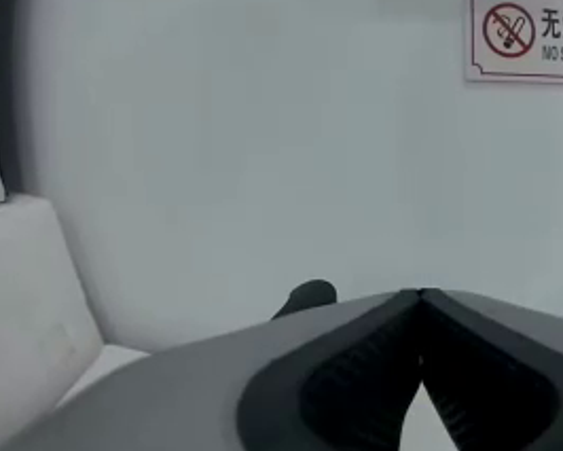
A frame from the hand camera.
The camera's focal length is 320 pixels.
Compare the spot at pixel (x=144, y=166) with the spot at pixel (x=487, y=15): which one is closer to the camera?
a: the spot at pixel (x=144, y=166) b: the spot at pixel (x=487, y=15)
b: the spot at pixel (x=487, y=15)
